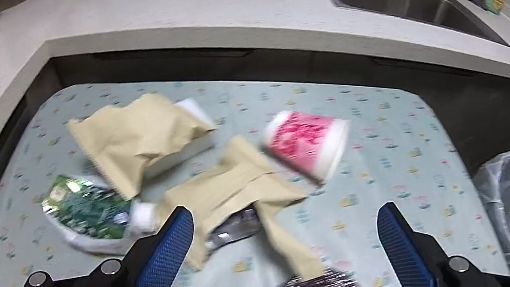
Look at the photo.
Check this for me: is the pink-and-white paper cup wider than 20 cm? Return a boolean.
false
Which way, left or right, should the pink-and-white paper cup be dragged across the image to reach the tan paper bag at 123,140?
left
